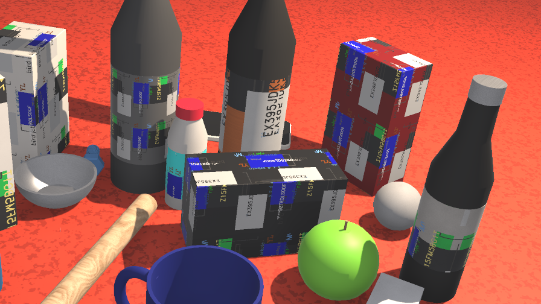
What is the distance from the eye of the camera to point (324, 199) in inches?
26.52

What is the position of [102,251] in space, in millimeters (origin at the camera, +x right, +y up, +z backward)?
(-162, -96, -628)

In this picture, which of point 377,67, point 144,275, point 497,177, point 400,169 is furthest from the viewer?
point 497,177

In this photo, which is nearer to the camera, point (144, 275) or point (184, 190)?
point (144, 275)

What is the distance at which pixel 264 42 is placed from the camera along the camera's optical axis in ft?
2.295

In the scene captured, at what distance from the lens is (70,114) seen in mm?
913

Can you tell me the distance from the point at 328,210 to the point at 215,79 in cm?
46.2

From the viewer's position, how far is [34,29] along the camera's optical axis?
0.755 metres

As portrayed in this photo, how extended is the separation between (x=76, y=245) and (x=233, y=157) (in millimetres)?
184

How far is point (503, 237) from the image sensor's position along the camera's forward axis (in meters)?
0.775

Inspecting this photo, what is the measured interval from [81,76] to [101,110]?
4.79 inches

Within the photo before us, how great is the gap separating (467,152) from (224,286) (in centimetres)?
24.7

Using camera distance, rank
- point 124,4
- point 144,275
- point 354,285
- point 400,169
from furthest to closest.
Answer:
point 400,169 > point 124,4 > point 354,285 > point 144,275

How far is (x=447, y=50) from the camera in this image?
1.349 meters

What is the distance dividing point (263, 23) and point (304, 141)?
266 millimetres

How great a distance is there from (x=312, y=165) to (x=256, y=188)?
74 mm

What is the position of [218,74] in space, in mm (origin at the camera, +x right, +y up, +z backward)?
(-87, 131, -1098)

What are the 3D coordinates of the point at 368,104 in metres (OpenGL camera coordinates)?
(0.118, 0.057, -0.787)

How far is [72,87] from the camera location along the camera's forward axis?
3.245 ft

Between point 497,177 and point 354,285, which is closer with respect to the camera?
point 354,285

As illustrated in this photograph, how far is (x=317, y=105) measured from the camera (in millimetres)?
1039

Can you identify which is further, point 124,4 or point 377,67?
point 377,67

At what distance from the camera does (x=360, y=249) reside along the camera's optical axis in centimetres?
61.0
